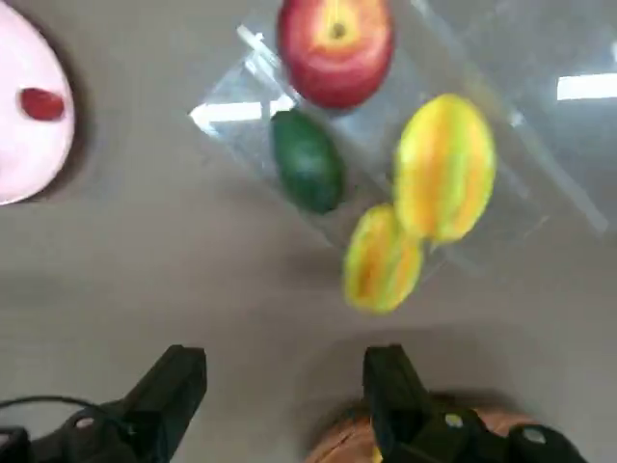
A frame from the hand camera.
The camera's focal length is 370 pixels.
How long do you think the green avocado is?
3.7 in
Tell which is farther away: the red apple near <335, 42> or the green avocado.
the green avocado
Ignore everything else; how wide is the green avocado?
2.1 in
